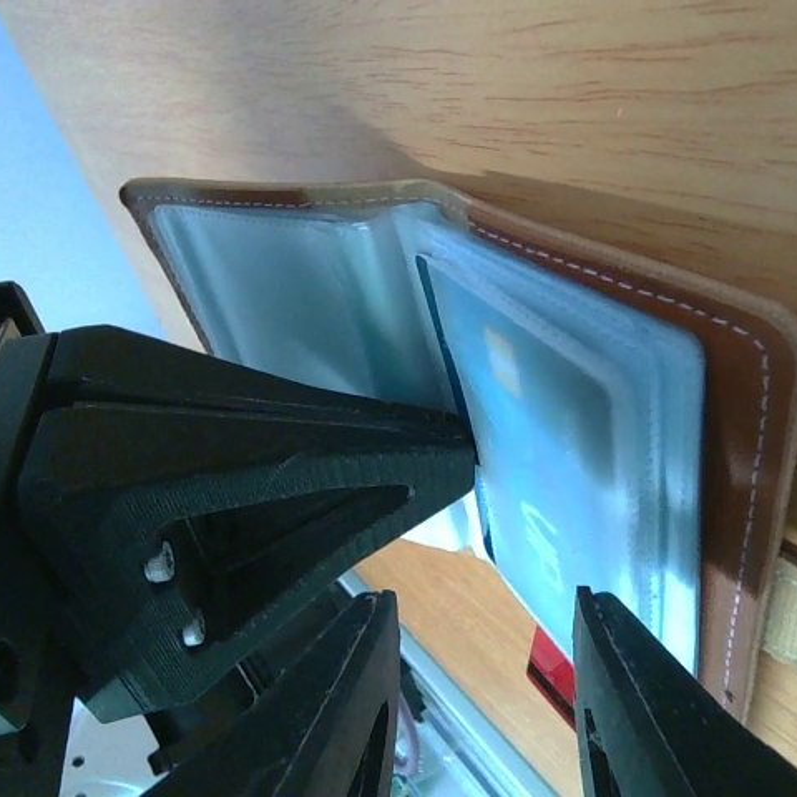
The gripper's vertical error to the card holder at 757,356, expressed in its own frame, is 0.044 meters up.
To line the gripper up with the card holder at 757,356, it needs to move 0.030 meters to the right.
